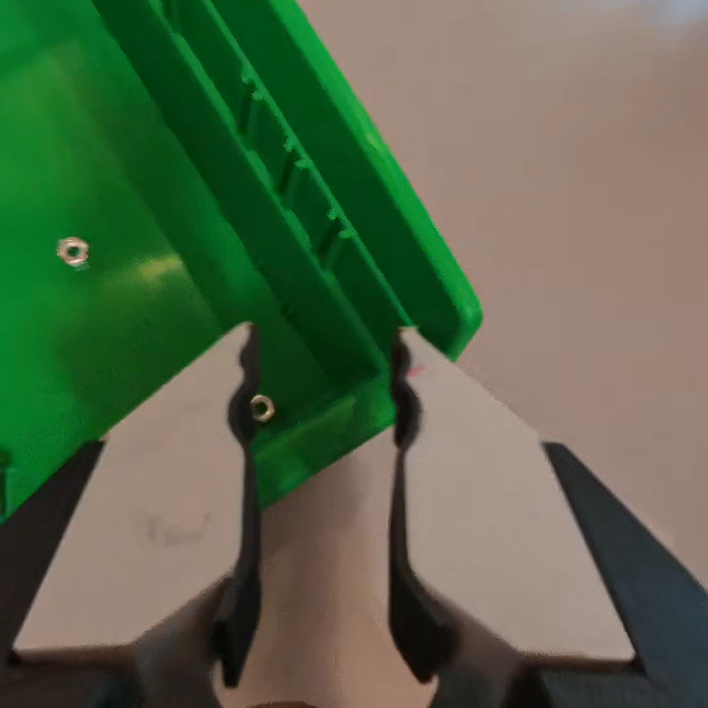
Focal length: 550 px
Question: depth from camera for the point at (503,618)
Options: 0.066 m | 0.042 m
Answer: 0.066 m

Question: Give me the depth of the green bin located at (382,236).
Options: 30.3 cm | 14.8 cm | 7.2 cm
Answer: 14.8 cm

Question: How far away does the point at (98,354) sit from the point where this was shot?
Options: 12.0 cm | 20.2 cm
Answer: 20.2 cm

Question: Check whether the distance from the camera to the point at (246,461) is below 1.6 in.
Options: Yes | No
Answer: No

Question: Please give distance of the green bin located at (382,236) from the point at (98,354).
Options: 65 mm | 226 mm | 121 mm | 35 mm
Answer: 121 mm

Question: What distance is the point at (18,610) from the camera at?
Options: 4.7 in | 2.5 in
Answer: 2.5 in

